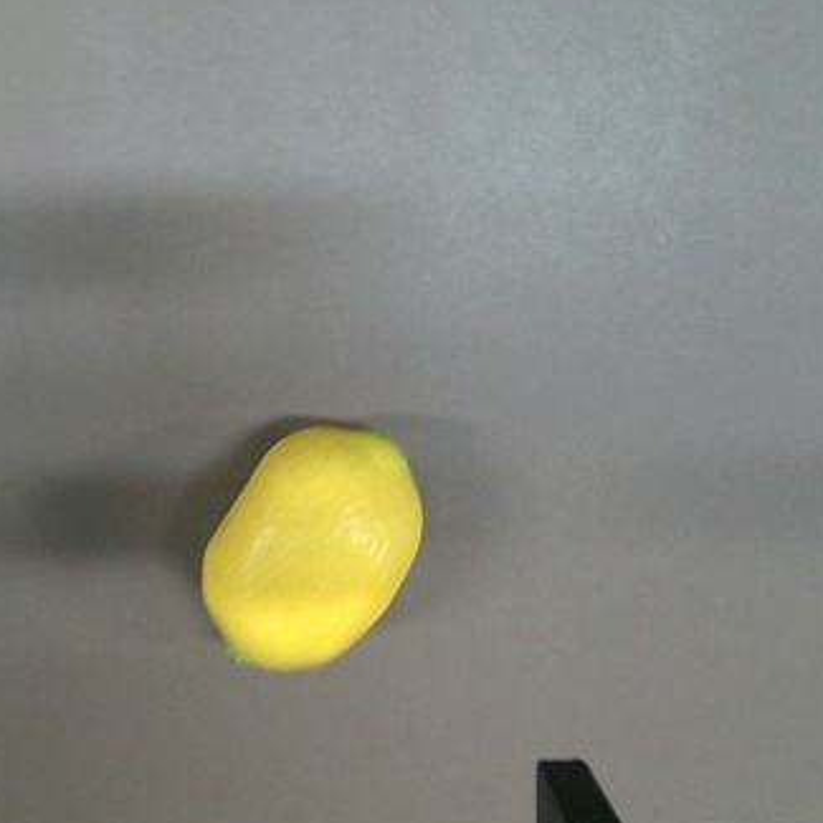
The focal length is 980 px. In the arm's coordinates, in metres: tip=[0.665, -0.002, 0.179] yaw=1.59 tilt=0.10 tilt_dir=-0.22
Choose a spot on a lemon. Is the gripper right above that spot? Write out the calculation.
Lemon: at (312, 553)
Going straight down, the gripper lands at: (284, 530)
Gap right in the picture: about 0.009 m
Gap up in the picture: about -0.007 m
Picture right, in the arm's axes = (cos(yaw), sin(yaw)) = (cos(1.59), sin(1.59)) = (-0.019, 1.000)
Picture up, in the arm's axes = (-sin(yaw), cos(yaw)) = (-1.000, -0.019)
Move = gap right * picture right + gap up * picture up = 0.009 * (-0.019, 1.000) + (-0.007) * (-1.000, -0.019) = (0.007, 0.009) m
New position = tip + move = (0.665, -0.002) + (0.007, 0.009) = (0.672, 0.007) m
Distance to move = sqrt(0.007^2 + 0.009^2) = 0.011 m
Lined up (within 0.02 m)? 0.011 < 0.02, so yes
